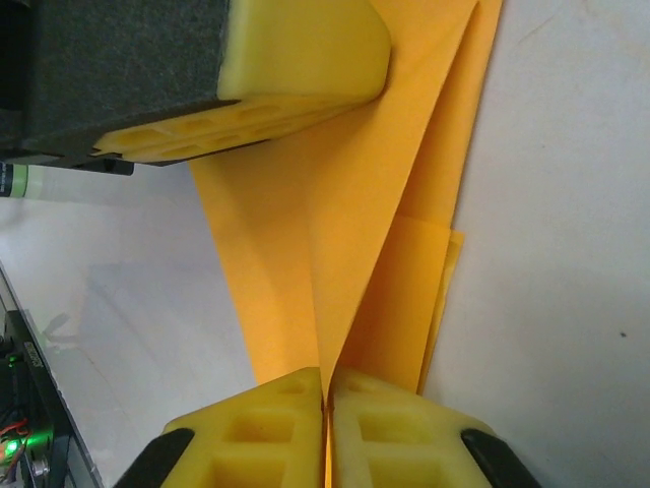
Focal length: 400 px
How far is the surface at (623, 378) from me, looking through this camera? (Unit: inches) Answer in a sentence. The camera is 2.4 inches from the surface at (623, 378).
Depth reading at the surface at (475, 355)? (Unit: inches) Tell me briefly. 3.0 inches, roughly.
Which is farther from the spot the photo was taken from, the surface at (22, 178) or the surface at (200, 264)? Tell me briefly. Farther: the surface at (22, 178)
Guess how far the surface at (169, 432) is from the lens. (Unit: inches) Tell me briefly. Somewhere near 2.5 inches.
